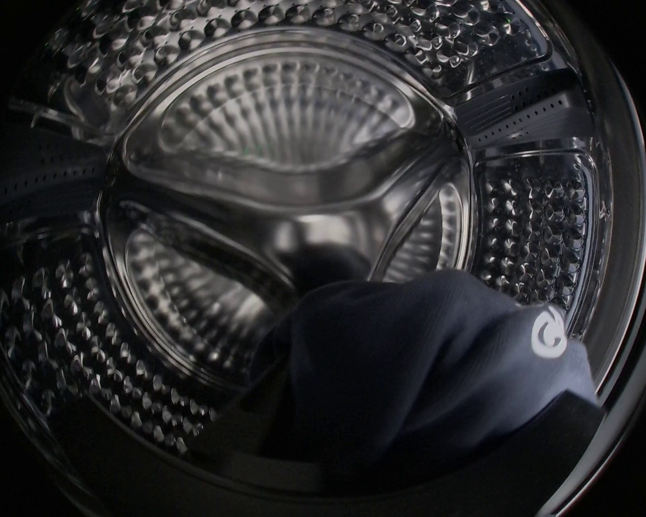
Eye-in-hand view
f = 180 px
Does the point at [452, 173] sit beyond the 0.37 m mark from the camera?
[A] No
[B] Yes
[A]

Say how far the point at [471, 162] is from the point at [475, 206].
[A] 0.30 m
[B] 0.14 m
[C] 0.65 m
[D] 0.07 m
[D]

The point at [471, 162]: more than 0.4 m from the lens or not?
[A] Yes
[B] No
[B]

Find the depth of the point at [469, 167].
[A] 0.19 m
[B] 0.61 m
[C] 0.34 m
[A]

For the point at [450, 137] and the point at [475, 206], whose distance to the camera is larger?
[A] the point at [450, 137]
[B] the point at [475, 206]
[B]

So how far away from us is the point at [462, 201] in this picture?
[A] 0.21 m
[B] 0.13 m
[A]

